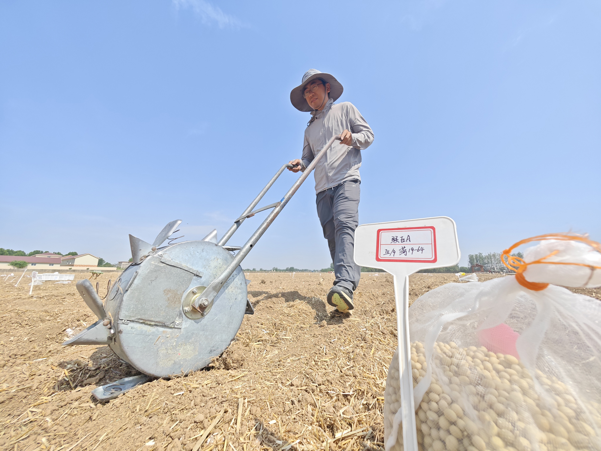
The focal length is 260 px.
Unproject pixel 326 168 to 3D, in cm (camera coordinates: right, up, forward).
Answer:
(30, 67, 313)

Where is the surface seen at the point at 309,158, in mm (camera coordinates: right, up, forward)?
(132, 942, 3713)

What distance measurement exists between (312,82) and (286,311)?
2.89 m

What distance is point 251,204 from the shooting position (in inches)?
109

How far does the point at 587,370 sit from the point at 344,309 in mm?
1853

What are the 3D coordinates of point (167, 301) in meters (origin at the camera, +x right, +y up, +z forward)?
(-0.82, -0.47, 1.61)

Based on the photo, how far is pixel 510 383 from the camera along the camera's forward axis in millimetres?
704

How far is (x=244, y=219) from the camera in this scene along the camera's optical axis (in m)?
2.64

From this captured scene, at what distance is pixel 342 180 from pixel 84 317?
138 inches

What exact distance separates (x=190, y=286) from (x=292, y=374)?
86 centimetres

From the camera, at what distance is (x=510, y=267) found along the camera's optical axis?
0.76 m

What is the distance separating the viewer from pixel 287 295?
3600 mm

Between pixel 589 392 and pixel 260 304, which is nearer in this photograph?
pixel 589 392

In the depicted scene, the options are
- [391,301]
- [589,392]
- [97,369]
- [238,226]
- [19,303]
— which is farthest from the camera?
[19,303]

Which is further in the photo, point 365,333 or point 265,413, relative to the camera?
point 365,333

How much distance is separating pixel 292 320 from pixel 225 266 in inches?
43.6

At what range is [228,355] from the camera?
6.20ft

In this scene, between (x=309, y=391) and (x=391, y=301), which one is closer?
(x=309, y=391)

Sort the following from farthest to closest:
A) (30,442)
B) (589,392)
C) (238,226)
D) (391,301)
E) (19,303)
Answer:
(19,303) → (391,301) → (238,226) → (30,442) → (589,392)

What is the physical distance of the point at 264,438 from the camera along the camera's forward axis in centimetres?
112

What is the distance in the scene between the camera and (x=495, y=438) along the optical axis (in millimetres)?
626

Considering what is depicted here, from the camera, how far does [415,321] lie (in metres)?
1.01

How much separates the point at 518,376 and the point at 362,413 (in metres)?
0.79
